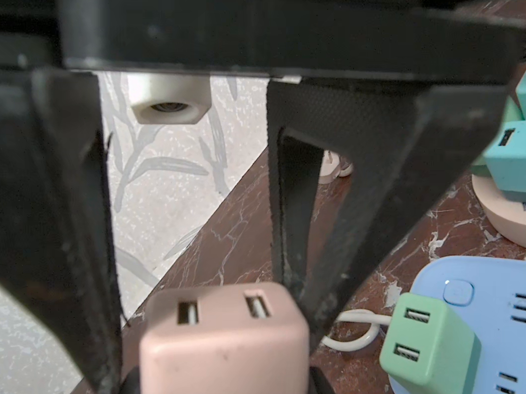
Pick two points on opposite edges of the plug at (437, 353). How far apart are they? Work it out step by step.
Actual size ≈ 4.9 cm
Opposite edges: (385, 337), (476, 366)
Size in pixels = √((476 − 385)² + (366 − 337)²) = 96 px
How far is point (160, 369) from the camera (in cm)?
7.5
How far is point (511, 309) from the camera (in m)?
0.183
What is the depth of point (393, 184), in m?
0.060
